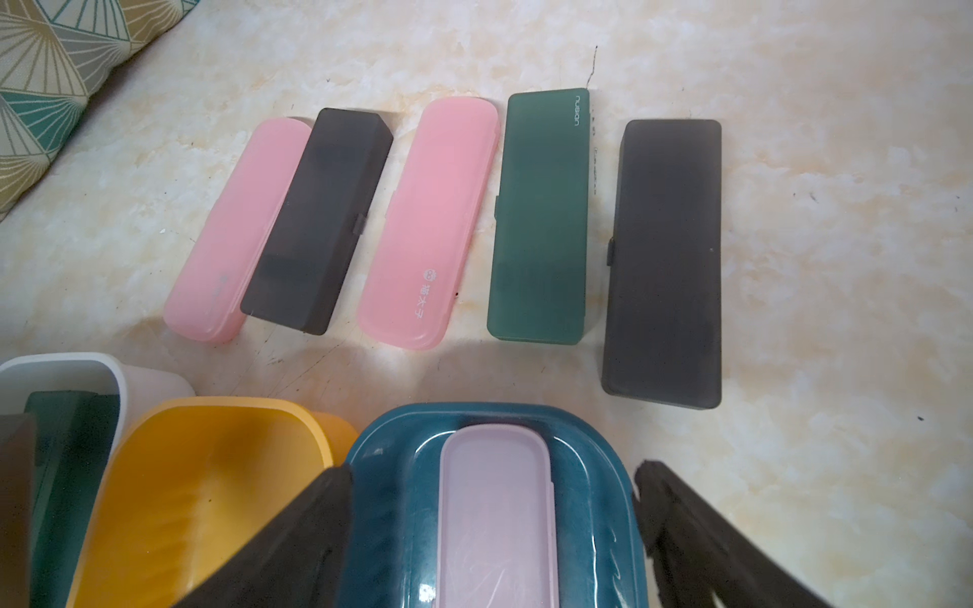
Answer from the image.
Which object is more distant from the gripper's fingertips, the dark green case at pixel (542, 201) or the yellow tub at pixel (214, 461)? yellow tub
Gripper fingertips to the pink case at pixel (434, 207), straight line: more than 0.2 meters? Yes.
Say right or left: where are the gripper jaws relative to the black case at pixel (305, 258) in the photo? right
